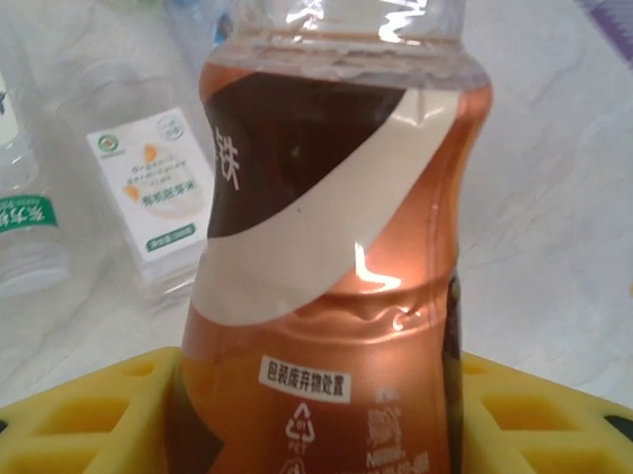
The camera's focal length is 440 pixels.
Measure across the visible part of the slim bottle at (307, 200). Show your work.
True size: about 3.4 cm
Endpoints: (215, 193), (456, 213)
Size in the image = sqrt((456 - 215)^2 + (213 - 193)^2) = 242 px
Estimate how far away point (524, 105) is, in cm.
47.0
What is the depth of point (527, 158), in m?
0.443
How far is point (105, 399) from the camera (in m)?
0.069
